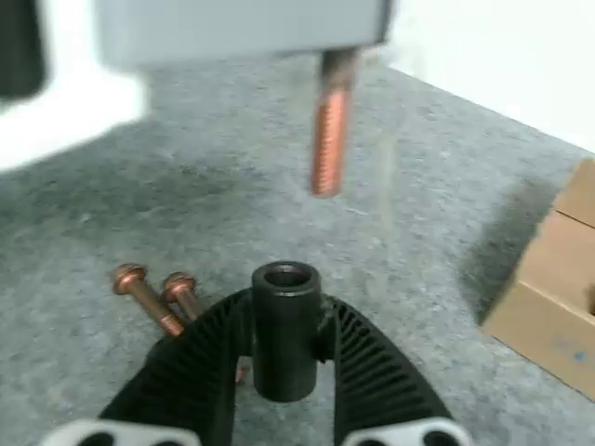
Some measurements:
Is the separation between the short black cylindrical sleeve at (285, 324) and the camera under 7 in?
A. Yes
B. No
A
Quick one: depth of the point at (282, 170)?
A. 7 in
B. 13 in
B
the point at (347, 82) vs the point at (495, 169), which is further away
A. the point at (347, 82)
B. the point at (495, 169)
B
